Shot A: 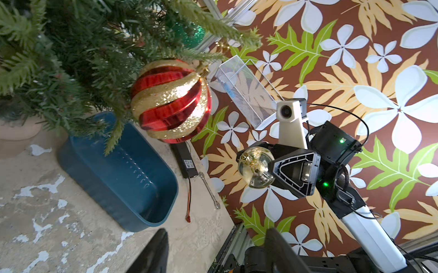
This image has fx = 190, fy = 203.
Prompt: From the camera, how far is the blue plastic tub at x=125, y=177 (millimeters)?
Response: Approximately 434 mm

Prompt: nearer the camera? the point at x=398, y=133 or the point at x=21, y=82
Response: The point at x=21, y=82

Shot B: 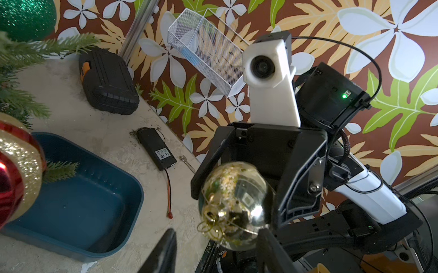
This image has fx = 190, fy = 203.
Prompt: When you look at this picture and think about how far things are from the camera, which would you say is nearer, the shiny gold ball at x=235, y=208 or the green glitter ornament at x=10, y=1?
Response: The shiny gold ball

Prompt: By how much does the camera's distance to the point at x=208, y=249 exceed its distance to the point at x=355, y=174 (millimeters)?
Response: Approximately 220 mm

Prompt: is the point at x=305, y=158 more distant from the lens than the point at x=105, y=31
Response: No

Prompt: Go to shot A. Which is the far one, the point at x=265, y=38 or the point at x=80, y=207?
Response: The point at x=265, y=38

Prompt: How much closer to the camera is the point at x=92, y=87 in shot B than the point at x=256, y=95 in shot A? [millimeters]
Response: 264 mm

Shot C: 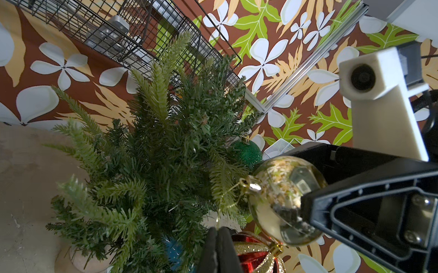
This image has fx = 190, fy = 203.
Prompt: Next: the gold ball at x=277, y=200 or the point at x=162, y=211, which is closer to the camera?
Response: The gold ball at x=277, y=200

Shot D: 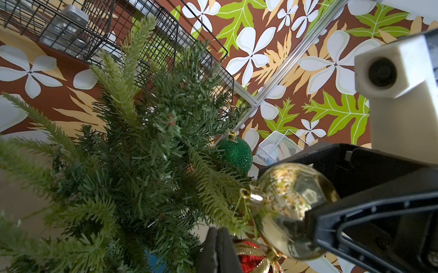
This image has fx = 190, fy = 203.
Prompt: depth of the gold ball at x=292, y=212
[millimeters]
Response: Approximately 108 mm

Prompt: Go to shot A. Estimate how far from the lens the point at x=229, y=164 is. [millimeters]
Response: Approximately 844 mm

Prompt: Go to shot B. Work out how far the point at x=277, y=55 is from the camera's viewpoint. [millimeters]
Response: Approximately 153 mm

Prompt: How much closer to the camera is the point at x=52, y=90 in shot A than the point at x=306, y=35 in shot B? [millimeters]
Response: 400 mm

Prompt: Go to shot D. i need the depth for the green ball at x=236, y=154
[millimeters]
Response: Approximately 245 mm

